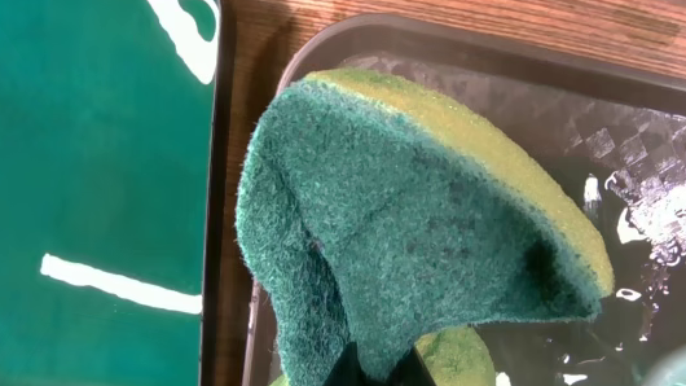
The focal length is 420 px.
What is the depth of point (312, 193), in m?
0.08
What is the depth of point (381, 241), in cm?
7.7
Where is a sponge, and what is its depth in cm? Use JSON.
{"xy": [414, 235], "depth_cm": 7.5}
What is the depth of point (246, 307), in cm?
23.0
